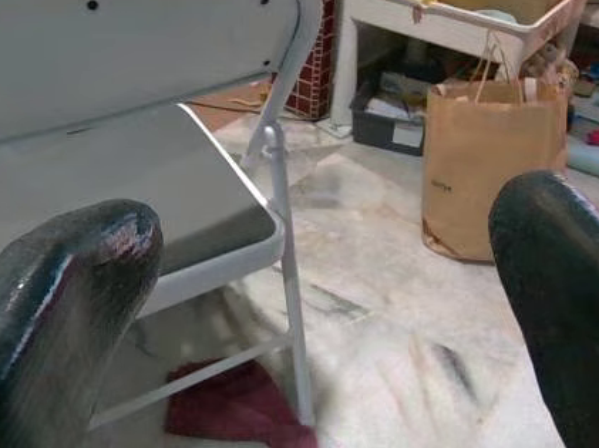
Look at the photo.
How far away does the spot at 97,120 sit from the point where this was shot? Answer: About 51.8 cm.
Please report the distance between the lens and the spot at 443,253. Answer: I'd estimate 125.9 cm.
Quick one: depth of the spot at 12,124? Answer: The spot at 12,124 sits about 46.9 cm away.
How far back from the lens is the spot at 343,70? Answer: About 152.6 cm from the camera.
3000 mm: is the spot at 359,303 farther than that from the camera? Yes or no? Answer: No
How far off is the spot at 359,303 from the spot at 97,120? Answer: They're about 73.7 cm apart.
